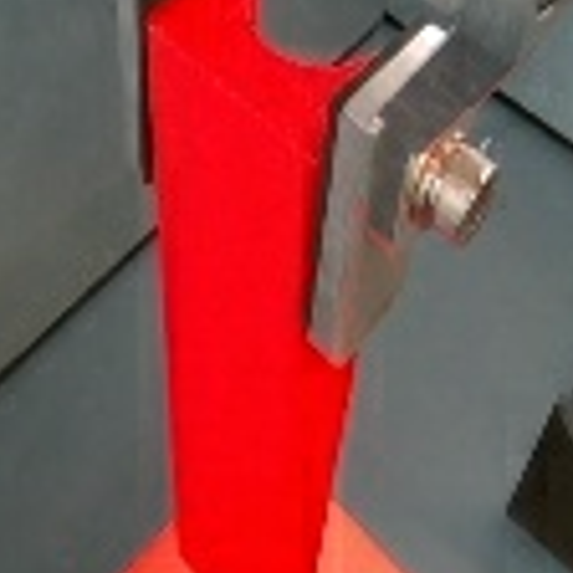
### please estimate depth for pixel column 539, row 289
52.8 cm

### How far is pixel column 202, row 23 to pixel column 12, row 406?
34.8 cm

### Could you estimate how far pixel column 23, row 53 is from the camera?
45.7 cm

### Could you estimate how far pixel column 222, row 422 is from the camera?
17.6 cm

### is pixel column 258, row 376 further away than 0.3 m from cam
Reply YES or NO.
NO

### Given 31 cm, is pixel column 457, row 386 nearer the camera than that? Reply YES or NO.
NO

